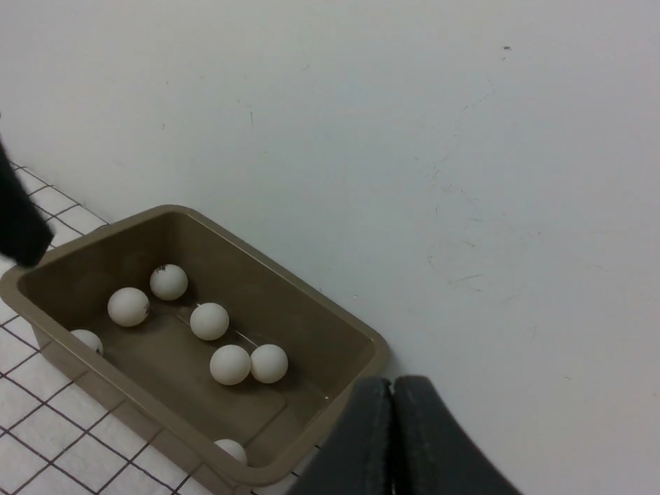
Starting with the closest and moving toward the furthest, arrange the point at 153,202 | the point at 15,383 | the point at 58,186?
the point at 15,383, the point at 153,202, the point at 58,186

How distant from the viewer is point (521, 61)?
1.558 feet

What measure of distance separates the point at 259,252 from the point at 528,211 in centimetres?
29.6

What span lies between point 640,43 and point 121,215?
596 millimetres

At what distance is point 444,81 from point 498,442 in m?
0.356

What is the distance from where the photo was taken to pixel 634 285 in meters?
0.493

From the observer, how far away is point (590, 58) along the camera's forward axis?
0.448 metres

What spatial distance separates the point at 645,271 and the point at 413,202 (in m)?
0.201

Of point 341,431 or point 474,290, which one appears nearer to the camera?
point 341,431

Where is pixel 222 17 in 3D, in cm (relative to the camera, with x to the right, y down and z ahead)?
(-9.9, -21.2, 60.4)

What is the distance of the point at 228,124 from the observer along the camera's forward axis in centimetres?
64.9

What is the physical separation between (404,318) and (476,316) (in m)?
0.077

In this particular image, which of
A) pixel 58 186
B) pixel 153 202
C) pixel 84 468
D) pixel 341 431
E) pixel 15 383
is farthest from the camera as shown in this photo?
pixel 58 186

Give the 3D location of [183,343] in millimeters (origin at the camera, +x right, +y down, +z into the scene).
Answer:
(-154, 101, 682)

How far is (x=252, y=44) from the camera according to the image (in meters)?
0.598

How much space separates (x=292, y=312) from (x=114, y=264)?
0.615 ft

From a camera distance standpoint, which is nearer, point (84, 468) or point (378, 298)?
point (84, 468)

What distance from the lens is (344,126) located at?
1.899 ft

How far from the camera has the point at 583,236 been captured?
500mm

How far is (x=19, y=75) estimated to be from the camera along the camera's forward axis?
0.787m

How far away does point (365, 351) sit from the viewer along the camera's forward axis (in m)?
0.635

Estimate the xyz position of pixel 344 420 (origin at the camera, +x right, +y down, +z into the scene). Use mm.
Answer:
(2, 26, 97)
